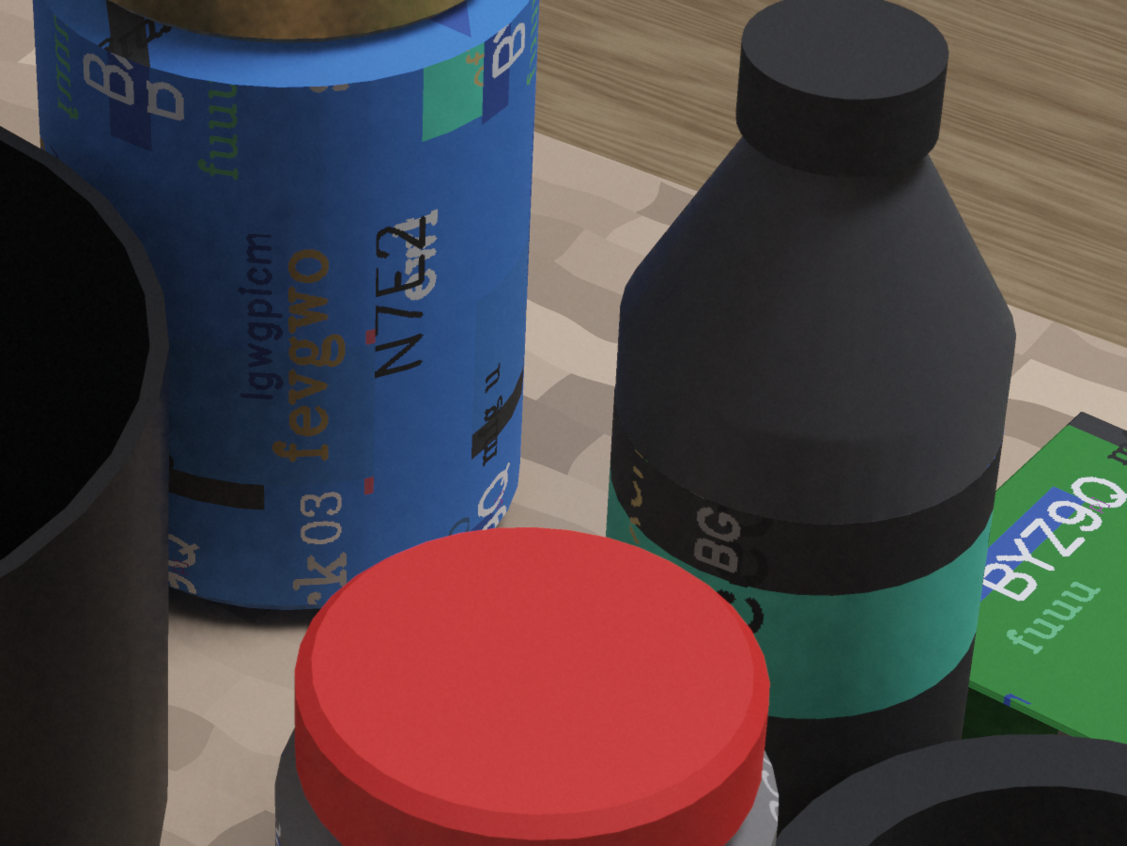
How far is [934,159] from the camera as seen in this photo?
97.28 inches

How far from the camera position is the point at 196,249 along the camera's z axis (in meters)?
0.61

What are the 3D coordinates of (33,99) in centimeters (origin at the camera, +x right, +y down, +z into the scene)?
(-11.8, -7.2, 80.4)

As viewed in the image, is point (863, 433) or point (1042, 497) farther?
point (1042, 497)

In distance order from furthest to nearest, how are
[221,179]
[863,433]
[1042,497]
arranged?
[1042,497] > [221,179] > [863,433]

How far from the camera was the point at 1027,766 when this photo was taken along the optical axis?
1.856 ft

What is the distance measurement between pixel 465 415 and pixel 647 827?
248 millimetres

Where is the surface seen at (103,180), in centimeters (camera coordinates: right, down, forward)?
(-7.8, -4.1, 61.5)

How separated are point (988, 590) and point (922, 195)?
0.13 m

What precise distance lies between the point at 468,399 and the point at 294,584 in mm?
46

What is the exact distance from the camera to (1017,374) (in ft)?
2.41

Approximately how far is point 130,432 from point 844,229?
0.371ft

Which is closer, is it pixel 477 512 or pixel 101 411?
pixel 101 411

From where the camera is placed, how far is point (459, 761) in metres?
0.41

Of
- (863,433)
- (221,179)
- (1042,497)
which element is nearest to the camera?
(863,433)

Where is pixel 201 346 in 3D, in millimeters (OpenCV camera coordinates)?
(-62, -13, 624)

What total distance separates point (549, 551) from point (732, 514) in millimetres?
101

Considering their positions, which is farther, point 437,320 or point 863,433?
point 437,320

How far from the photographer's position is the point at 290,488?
0.64 m

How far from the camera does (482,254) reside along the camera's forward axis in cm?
63.2

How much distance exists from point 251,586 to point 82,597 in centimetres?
11.5

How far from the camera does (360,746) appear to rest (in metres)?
0.41

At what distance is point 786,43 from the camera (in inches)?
20.59
